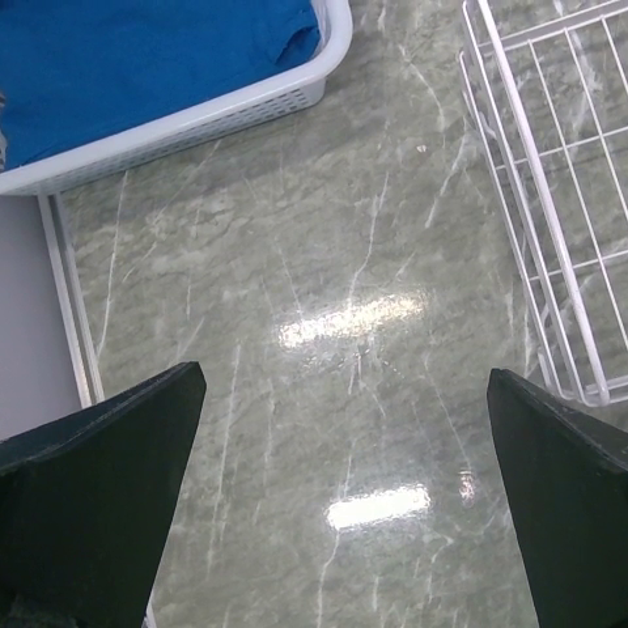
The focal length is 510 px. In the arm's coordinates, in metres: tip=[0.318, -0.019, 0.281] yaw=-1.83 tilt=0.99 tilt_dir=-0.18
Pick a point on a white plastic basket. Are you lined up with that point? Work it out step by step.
White plastic basket: at (209, 118)
Spot straight below the gripper: (399, 373)
Error right in the image ≈ -0.120 m
Error up in the image ≈ 0.169 m
Image right, in the arm's axes = (cos(yaw), sin(yaw)) = (cos(-1.83), sin(-1.83)) = (-0.256, -0.967)
Image up, in the arm's axes = (-sin(yaw), cos(yaw)) = (0.967, -0.256)
Move = error right × image right + error up × image up = -0.120 × (-0.256, -0.967) + 0.169 × (0.967, -0.256) = (0.194, 0.073) m
Target = tip + move = (0.318, -0.019) + (0.194, 0.073) = (0.512, 0.054) m
Distance to move = √(0.194² + 0.073²) = 0.207 m
Lined up (within 0.02 m)? 0.207 ≥ 0.02, so no
